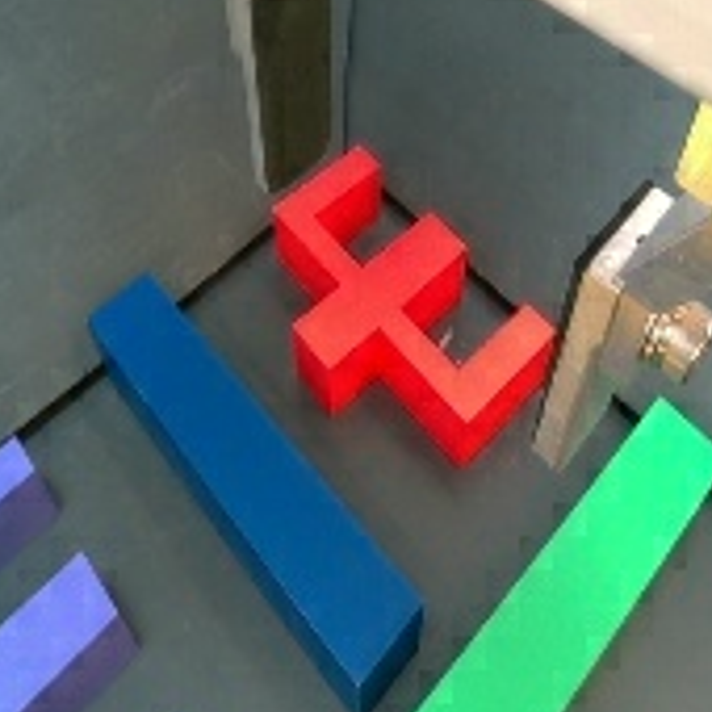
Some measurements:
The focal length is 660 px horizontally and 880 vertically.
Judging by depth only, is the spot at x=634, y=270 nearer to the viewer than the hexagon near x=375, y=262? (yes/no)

Not in frame.

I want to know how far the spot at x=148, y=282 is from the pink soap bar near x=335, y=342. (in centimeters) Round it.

No pink soap bar visible.

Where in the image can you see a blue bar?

x=253, y=475

